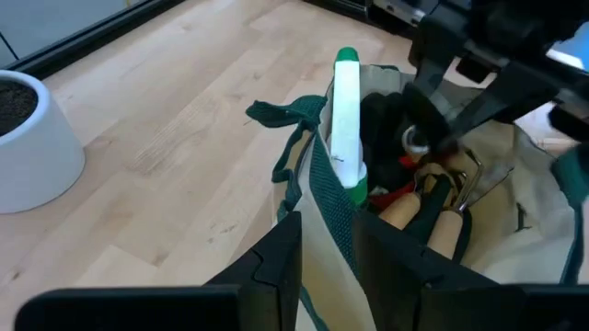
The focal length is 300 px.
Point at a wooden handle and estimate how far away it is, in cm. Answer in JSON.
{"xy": [401, 211], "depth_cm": 20.1}
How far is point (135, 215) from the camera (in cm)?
26.0
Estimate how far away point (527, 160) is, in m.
0.21
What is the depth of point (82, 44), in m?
0.37
